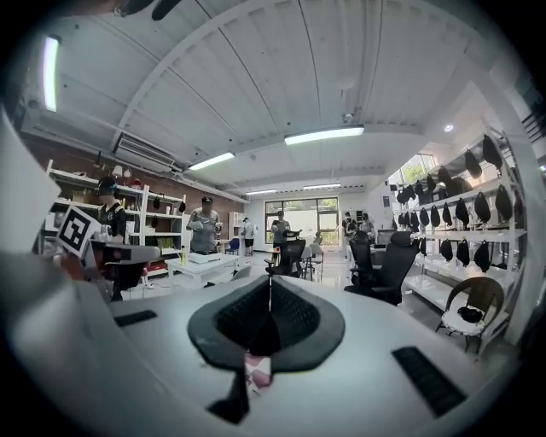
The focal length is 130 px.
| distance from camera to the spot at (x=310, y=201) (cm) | 490.6 |
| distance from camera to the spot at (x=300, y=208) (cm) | 502.2 |
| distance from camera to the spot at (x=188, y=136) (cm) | 198.5 |
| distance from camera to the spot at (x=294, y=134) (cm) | 169.0 |
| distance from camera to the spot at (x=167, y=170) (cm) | 261.8 |
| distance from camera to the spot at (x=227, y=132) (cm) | 203.1 |
